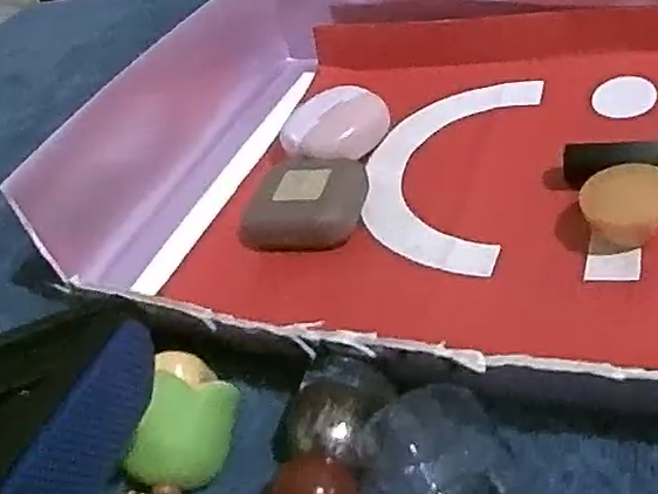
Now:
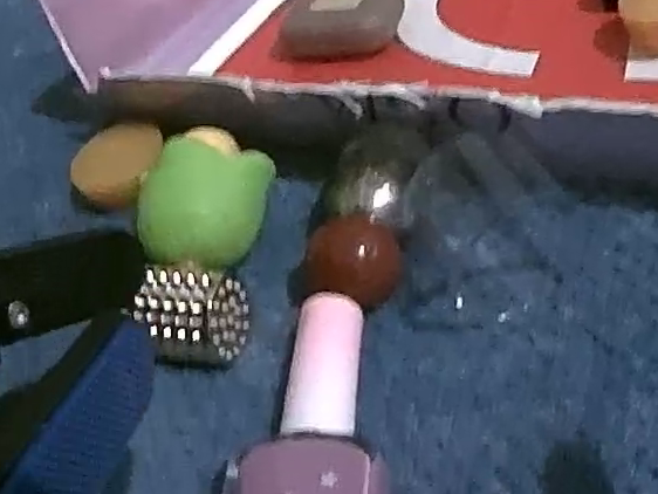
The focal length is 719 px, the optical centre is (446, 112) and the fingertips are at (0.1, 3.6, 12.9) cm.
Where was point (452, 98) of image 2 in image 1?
[400, 350]
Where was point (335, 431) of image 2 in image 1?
out of view
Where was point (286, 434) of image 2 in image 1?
out of view
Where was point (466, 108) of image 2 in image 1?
[414, 359]
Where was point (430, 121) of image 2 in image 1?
[382, 363]
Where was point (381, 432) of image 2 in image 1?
out of view
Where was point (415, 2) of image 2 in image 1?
[379, 180]
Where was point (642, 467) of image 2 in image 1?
out of view
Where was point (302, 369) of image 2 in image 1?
out of view
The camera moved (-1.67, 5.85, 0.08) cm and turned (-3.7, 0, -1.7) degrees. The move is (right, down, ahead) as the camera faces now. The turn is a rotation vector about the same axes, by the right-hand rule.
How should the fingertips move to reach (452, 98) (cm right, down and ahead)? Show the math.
Match in image 1: (400, 350)
Lens distortion: small
With the camera's turn undone = (400, 350) rotated by (3.7, 0, 1.7) degrees = (395, 298)
Shift in y = 298 - 98 = 200 px
Pixels from centre = 298 - 112 = 186 px
Depth = (focal length · move down - pixels from centre · move ahead) / shift = (719 · 5.85 - 186 · 0.08) / 200 = (4206.15 - 14.88) / 200 = 4191.27 / 200 = 21.0 cm
Right of the camera = (x - centre x) · depth / focal length = (452 - 446) · 21.0 / 719 = 0.2 cm
Down from the camera = (y - centre y) · depth / focal length = (98 - 112) · 21.0 / 719 = -0.4 cm
From the fingertips = (right, down, depth) - fingertips = (0.2, -0.4, 21.0) - (0.1, 3.6, 12.9) = (0.1, -4.0, 8.1) cm
Between the fingers? no
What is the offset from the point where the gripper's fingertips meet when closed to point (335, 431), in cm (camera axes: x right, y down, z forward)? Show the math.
Match in image 1: out of view, so can't triangulate
Depth by eye ≈ 14.8 cm
Right of the camera ≈ -2.5 cm
Down from the camera ≈ 7.1 cm
From the fingertips = (right, down, depth) - fingertips = (-2.5, 7.1, 14.8) - (0.1, 3.6, 12.9) = (-2.6, 3.5, 1.9) cm
Between the fingers? no
